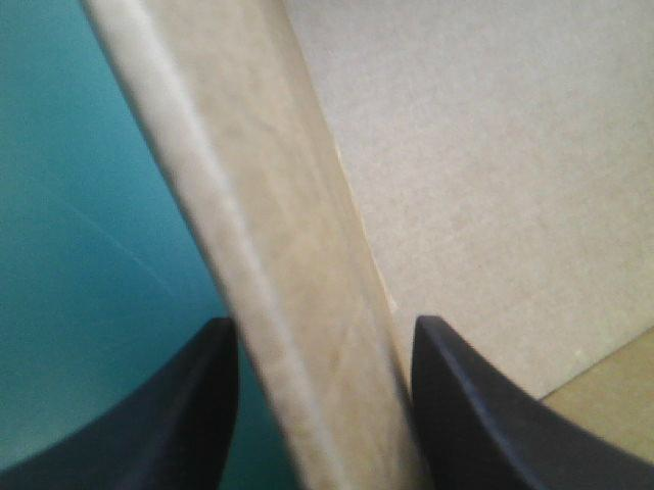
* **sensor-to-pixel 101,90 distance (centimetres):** 30.3
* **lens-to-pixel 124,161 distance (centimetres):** 29.8
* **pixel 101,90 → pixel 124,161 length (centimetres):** 4.6
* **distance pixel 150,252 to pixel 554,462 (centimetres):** 26.2
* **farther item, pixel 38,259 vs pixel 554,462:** pixel 38,259
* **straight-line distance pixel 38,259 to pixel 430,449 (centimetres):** 25.9
